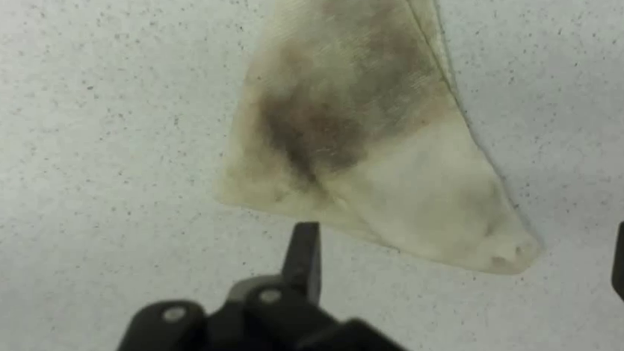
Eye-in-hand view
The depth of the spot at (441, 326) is 424 millimetres.
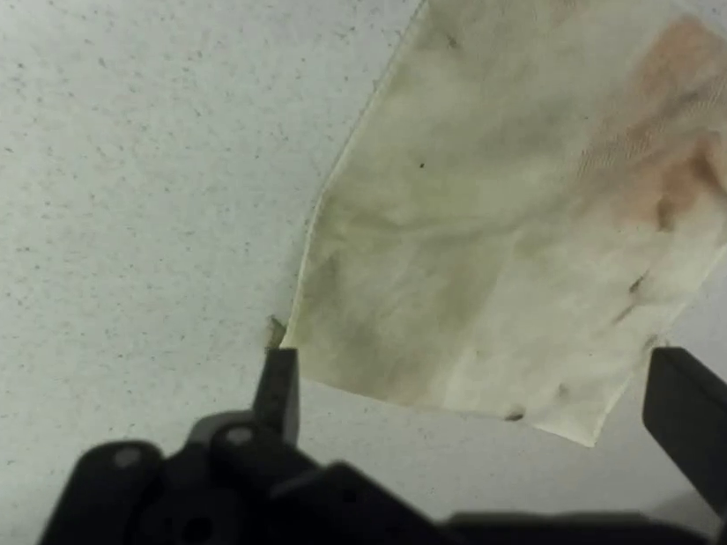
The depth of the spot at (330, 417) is 421 millimetres.
